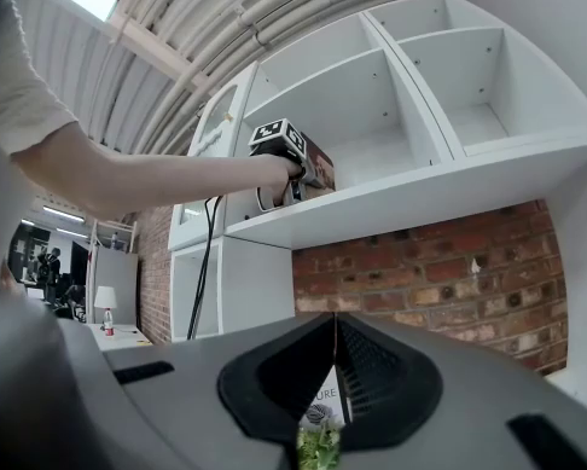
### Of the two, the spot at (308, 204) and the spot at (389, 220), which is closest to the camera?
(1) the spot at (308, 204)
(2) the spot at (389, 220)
1

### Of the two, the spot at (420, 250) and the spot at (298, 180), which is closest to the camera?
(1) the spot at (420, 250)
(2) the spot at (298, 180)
2

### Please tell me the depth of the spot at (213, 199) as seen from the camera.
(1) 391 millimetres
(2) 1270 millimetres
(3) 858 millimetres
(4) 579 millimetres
1

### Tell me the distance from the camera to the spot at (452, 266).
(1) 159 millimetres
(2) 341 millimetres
2

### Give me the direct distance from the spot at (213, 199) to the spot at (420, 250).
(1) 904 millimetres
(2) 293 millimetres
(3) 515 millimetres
3

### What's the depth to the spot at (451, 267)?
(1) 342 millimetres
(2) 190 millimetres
1

